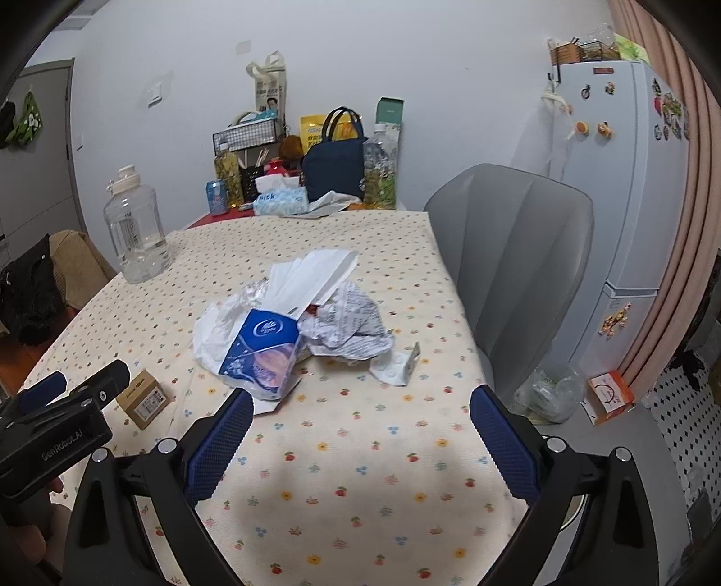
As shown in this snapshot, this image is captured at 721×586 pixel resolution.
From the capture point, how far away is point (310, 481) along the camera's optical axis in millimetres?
163

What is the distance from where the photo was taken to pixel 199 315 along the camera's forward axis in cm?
32.3

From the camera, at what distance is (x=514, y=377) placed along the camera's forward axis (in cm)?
51.0

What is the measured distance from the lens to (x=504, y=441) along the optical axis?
77 mm

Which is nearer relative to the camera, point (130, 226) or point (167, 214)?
point (130, 226)

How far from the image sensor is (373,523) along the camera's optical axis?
13.8 centimetres

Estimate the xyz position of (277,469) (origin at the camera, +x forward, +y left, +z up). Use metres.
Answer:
(0.169, 0.060, -0.116)

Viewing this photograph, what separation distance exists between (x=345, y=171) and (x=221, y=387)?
0.658 m

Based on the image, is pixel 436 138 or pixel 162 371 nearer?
pixel 162 371

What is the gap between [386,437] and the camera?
0.193 m

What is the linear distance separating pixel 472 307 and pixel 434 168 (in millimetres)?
635

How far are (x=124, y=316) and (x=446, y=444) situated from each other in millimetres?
473

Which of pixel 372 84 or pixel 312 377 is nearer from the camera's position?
pixel 312 377

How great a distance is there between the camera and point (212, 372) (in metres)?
0.226

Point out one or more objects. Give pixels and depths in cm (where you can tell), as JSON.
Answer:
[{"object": "blue tissue pack", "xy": [264, 354], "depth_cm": 20.6}, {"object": "white fridge", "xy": [631, 180]}, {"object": "flat white sheet", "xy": [316, 275], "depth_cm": 26.2}, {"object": "crumpled white plastic bag", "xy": [214, 329], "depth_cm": 23.8}, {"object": "small torn white wrapper", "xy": [399, 365], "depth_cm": 25.3}, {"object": "grey chair", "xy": [514, 253], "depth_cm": 57.1}]

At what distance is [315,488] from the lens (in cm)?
15.9

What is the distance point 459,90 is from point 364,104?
389 mm

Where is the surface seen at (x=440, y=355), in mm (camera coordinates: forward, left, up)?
(263, -80, -46)
